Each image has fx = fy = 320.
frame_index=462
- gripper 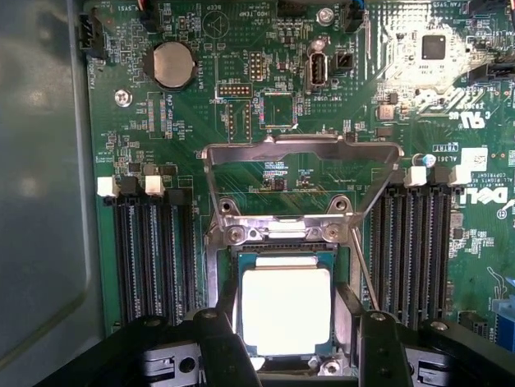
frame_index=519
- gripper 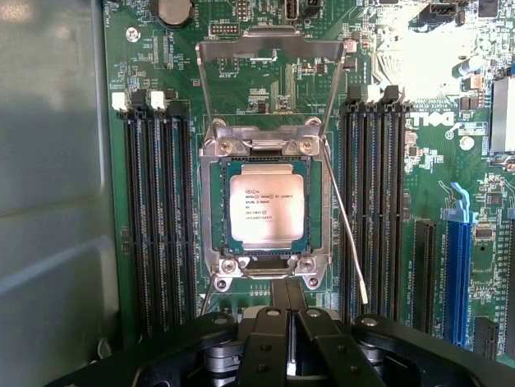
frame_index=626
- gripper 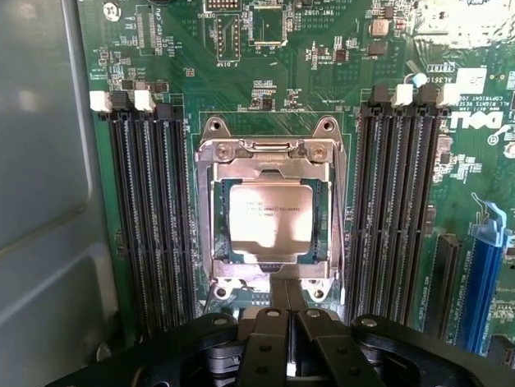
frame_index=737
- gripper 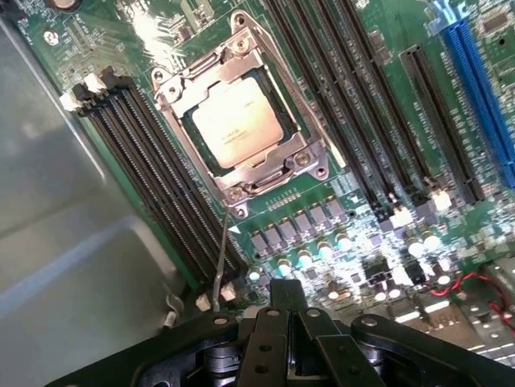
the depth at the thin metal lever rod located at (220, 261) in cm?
20.0
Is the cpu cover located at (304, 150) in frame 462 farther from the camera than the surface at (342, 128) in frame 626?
No.
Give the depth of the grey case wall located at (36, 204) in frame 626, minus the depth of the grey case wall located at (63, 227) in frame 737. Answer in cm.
-3.5
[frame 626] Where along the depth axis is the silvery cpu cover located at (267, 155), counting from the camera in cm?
16.0
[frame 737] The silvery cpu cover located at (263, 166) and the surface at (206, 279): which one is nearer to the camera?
silvery cpu cover located at (263, 166)
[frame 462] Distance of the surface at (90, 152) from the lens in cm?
15.1
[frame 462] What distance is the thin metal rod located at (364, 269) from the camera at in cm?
14.4
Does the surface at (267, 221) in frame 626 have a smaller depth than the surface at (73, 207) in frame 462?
No.
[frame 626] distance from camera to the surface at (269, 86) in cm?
15.6
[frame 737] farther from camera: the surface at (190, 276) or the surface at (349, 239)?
surface at (190, 276)
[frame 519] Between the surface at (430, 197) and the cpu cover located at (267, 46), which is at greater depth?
surface at (430, 197)
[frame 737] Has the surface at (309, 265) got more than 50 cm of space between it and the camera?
No.
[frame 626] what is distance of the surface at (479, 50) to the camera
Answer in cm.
14.8
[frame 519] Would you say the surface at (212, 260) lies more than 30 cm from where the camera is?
No.
